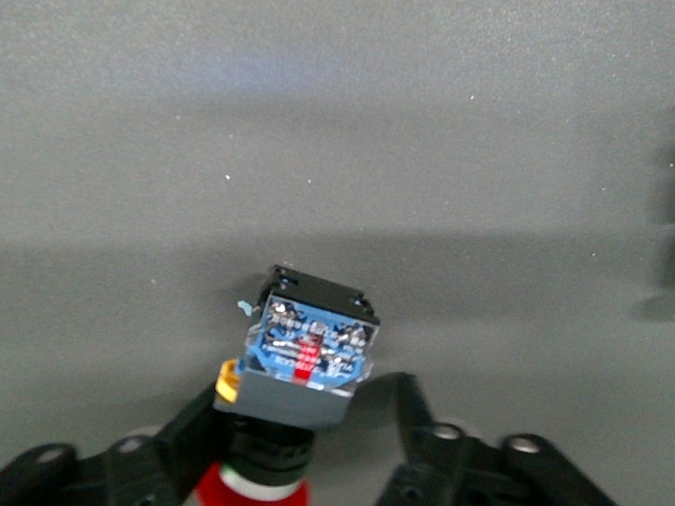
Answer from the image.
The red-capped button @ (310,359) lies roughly 63 mm from the fingertips.
